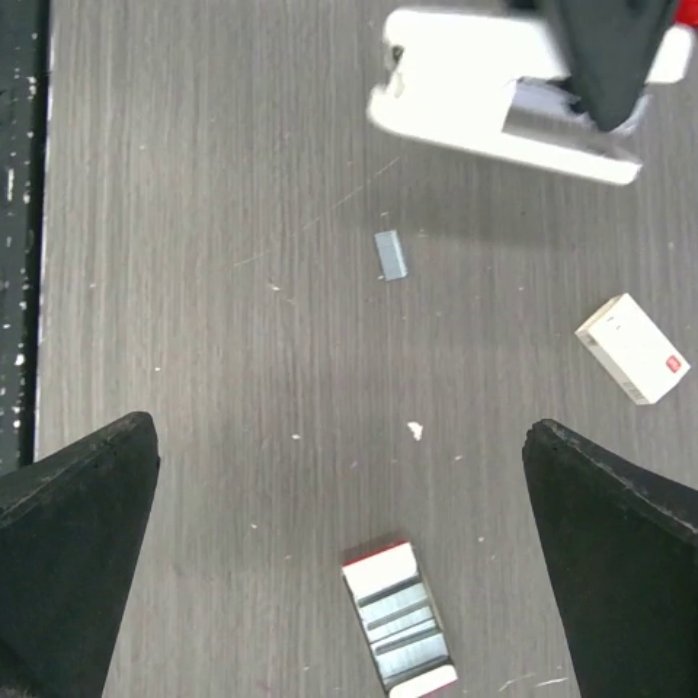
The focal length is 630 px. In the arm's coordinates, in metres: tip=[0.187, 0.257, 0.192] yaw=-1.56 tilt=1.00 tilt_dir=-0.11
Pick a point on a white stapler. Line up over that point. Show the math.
White stapler: pixel (464, 54)
Spot straight below the gripper: (280, 430)
Error right in the image ~ 0.045 m
Error up in the image ~ 0.118 m
Image right, in the arm's axes = (cos(yaw), sin(yaw)) = (cos(-1.56), sin(-1.56)) = (0.011, -1.000)
Image up, in the arm's axes = (-sin(yaw), cos(yaw)) = (1.000, 0.011)
Move = error right * image right + error up * image up = 0.045 * (0.011, -1.000) + 0.118 * (1.000, 0.011) = (0.118, -0.044) m
New position = tip + move = (0.187, 0.257) + (0.118, -0.044) = (0.305, 0.213) m
Distance to move = sqrt(0.118**2 + (-0.044)**2) = 0.126 m
Lined up already (within 0.02 m)? 0.126 >= 0.02, so no
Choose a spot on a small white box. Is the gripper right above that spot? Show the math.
Small white box: pixel (623, 338)
Spot straight below the gripper: (280, 430)
Error right in the image ~ 0.180 m
Error up in the image ~ 0.048 m
Image right, in the arm's axes = (cos(yaw), sin(yaw)) = (cos(-1.56), sin(-1.56)) = (0.011, -1.000)
Image up, in the arm's axes = (-sin(yaw), cos(yaw)) = (1.000, 0.011)
Move = error right * image right + error up * image up = 0.180 * (0.011, -1.000) + 0.048 * (1.000, 0.011) = (0.050, -0.179) m
New position = tip + move = (0.187, 0.257) + (0.050, -0.179) = (0.237, 0.078) m
Distance to move = sqrt(0.050**2 + (-0.179)**2) = 0.186 m
Lined up (within 0.02 m)? 0.186 >= 0.02, so no
